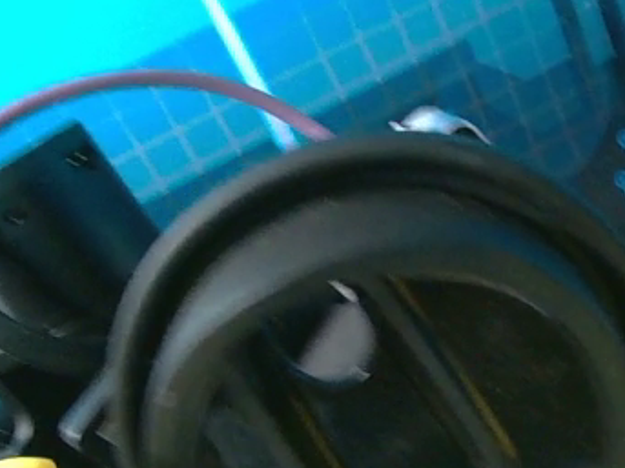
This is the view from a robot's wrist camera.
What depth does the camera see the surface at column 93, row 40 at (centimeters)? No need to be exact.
~62 cm
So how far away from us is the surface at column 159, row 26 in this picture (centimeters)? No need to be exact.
~62 cm
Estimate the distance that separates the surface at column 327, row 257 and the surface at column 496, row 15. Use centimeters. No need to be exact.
~61 cm
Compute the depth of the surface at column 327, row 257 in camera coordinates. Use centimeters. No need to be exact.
~10 cm
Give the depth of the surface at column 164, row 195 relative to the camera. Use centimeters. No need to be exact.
~66 cm
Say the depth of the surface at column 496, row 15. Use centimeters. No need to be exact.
~65 cm
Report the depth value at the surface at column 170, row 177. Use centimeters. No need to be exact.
~66 cm
